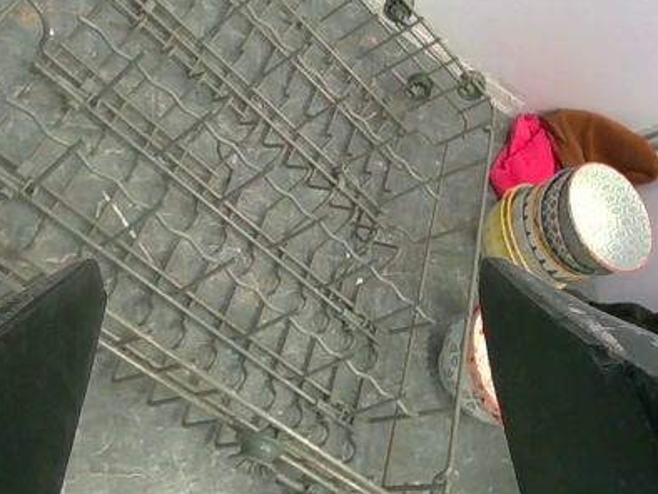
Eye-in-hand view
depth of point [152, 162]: 47.1 cm.
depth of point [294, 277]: 54.1 cm.
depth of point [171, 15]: 52.4 cm.
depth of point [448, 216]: 74.2 cm.
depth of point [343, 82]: 67.0 cm.
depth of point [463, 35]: 81.3 cm.
